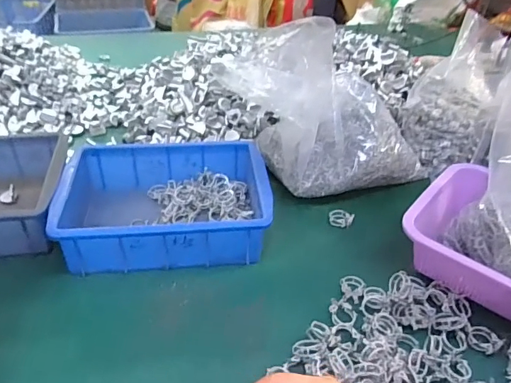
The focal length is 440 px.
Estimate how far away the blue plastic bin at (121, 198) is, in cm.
54.8
